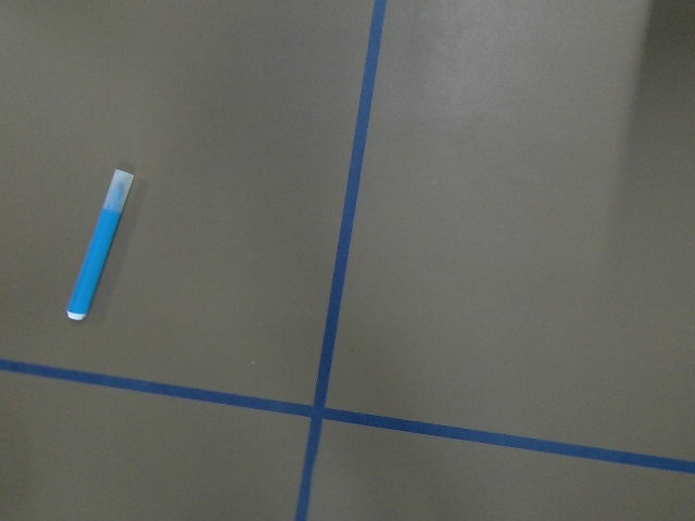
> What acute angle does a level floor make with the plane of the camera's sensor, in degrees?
4 deg.
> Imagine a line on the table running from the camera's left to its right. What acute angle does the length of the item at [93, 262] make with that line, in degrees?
70 deg.
